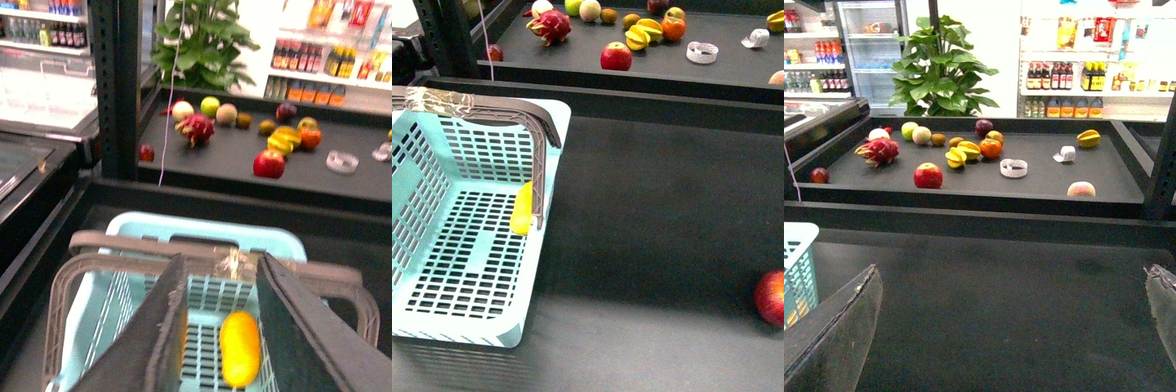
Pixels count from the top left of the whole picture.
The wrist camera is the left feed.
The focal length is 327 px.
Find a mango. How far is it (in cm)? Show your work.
Pixel: (239, 346)
Edges: (221, 350), (260, 348)
Size in pixels = √((260 - 221)² + (350 - 348)²) = 39 px
Physical size ≈ 6.0 cm
Depth = focal length × physical size / size in pixels = 327 × 6.0 / 39 = 50.3 cm
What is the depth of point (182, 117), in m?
1.29
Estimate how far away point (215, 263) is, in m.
0.28
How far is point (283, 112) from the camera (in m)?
1.44
